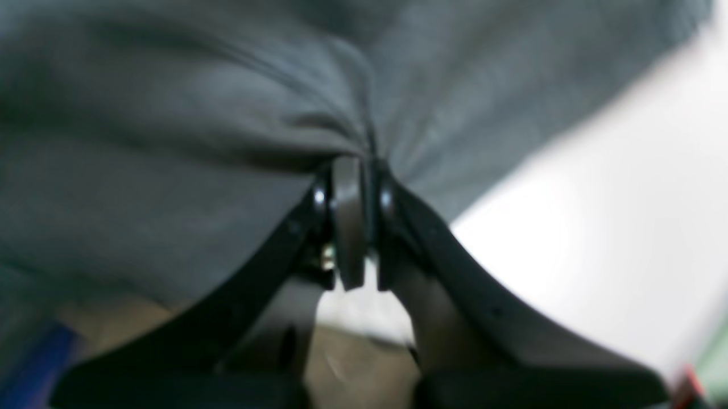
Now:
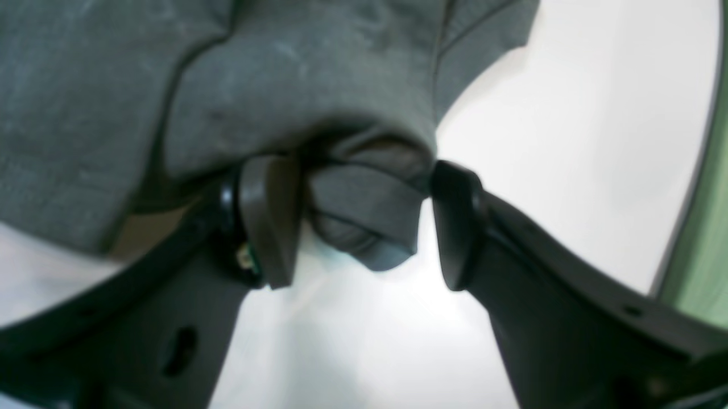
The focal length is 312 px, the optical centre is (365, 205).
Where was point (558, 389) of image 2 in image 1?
on the gripper
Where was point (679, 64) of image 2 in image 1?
out of view
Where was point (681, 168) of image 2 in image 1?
out of view
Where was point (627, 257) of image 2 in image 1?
out of view
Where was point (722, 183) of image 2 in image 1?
out of view
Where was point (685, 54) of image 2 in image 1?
out of view
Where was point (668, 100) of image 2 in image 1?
out of view
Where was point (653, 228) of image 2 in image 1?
out of view
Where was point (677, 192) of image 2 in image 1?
out of view
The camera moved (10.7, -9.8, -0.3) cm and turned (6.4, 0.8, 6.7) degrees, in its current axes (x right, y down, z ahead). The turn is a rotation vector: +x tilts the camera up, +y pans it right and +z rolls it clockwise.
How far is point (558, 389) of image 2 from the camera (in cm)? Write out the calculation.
In image 1: it moves with the camera, so can't triangulate
Estimated depth ~ 6.2 cm
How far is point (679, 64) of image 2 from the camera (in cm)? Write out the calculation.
In image 1: out of view, so can't triangulate
Estimated depth ~ 16.9 cm
